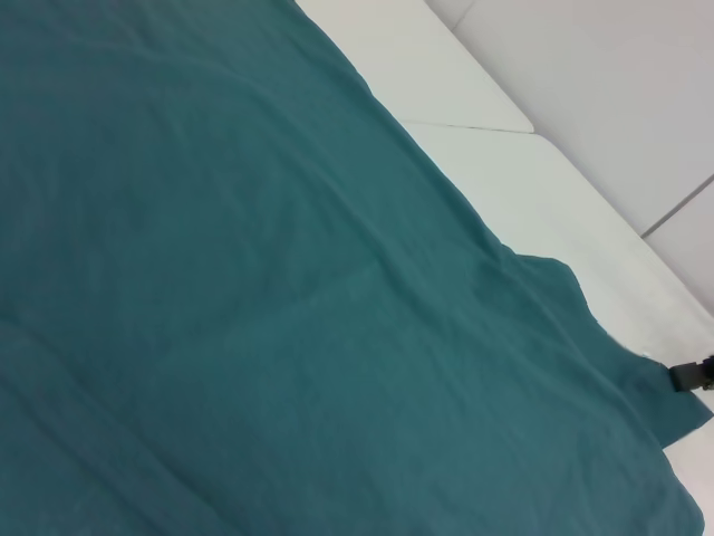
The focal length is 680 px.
(1) Depth check: which is nearer the camera, point column 413, row 472 or point column 578, row 504?
Solution: Point column 413, row 472.
(2) From the camera's point of view, is point column 532, row 383 or point column 452, row 44 farther away?
Solution: Point column 452, row 44.
(3) Does the camera see point column 505, row 19 at a greater distance than point column 431, row 121?
Solution: Yes.
(4) please estimate depth for point column 49, row 192
Give it in millimetres.
Solution: 322 millimetres.
